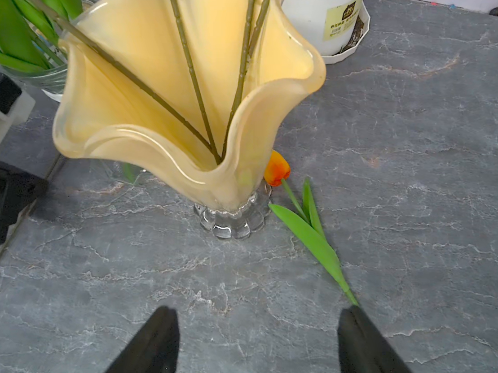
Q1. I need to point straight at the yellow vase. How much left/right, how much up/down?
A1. 6.1 centimeters left / 3.3 centimeters up

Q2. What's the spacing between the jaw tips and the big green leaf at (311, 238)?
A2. 23.1 centimeters

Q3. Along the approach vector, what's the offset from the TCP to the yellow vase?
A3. 6.2 centimeters

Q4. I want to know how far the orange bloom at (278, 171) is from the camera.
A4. 34.6 centimeters

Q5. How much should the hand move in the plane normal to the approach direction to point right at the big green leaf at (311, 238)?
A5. 5.7 centimeters right / 12.7 centimeters down

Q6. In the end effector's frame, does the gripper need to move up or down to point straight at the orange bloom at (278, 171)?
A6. down

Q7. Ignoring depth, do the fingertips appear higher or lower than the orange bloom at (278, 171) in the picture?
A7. lower

